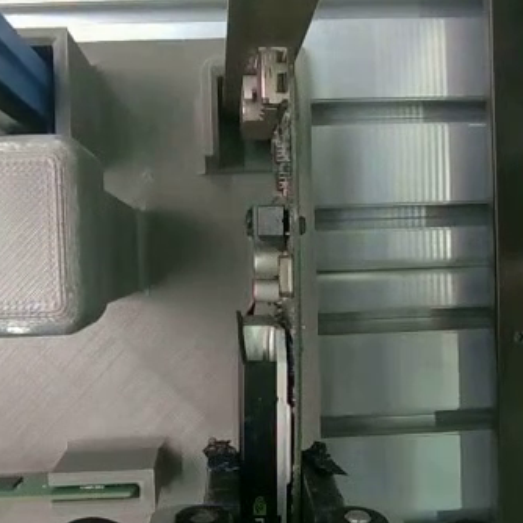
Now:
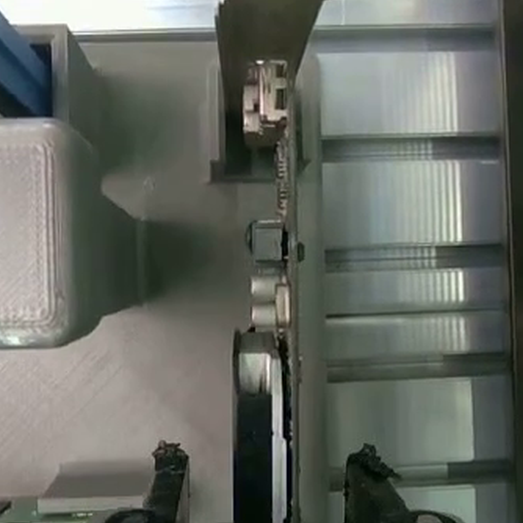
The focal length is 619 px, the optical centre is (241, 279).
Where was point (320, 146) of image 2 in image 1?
[314, 111]
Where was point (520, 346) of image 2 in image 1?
[504, 300]
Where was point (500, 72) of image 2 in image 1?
[487, 38]
